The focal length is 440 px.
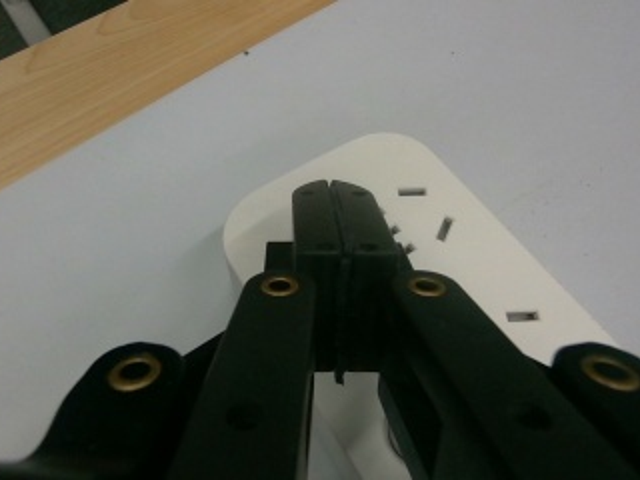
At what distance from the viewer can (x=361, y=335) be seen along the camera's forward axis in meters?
0.09

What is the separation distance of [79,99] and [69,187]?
0.07 m

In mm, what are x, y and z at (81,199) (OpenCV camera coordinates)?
(-86, -15, 152)

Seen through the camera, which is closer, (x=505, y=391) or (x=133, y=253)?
(x=505, y=391)

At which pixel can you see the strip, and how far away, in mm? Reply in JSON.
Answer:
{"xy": [485, 271], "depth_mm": 113}

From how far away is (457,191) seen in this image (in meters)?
0.12

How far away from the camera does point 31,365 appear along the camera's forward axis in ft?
0.41

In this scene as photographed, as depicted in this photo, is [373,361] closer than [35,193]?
Yes

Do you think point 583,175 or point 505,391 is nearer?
point 505,391

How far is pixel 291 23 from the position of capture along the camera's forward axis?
22.8 centimetres

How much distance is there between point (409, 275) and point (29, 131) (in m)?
0.19

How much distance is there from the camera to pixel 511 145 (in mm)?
172

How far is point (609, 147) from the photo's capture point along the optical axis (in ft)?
0.57

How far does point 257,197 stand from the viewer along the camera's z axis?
12.0 centimetres

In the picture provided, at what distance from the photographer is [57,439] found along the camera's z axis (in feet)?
0.16

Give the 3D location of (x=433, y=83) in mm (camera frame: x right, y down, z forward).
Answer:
(48, -66, 186)

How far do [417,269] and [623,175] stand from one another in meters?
0.11
